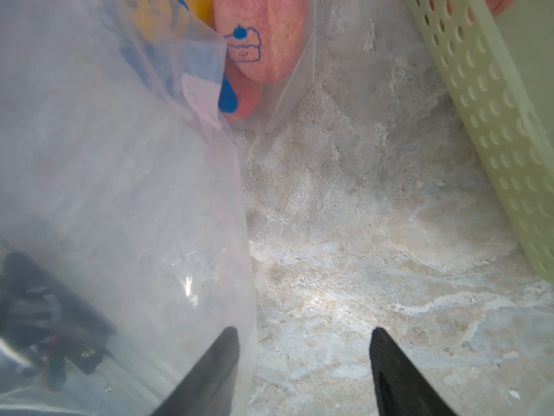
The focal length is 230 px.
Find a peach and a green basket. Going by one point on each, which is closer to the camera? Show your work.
Peach: at (262, 26), depth: about 14.9 cm
Green basket: at (548, 72), depth: about 17.2 cm
Depths: 14.9 < 17.2
Closer to the camera: peach
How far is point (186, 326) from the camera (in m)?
0.266
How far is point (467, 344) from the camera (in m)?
0.196
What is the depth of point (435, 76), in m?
0.190
